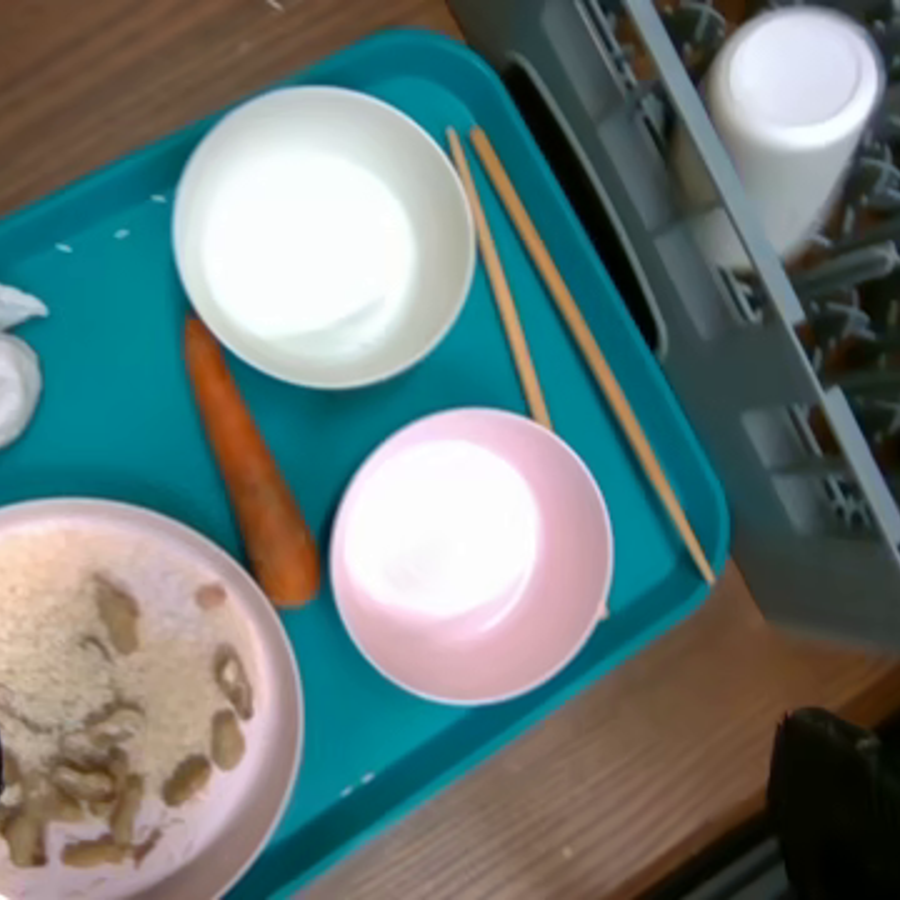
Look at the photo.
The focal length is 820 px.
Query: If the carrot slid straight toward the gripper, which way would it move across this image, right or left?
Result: right
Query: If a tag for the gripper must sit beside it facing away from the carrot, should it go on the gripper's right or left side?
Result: right
